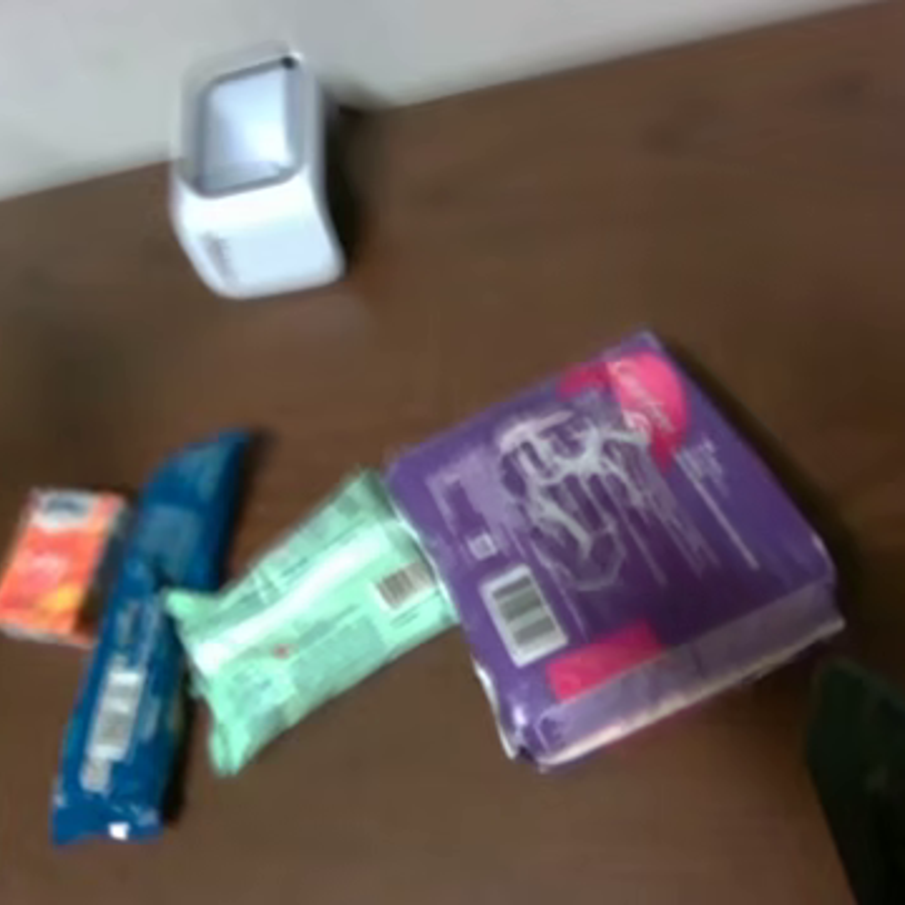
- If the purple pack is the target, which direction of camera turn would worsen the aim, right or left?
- Left
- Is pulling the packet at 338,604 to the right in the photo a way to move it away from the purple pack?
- No
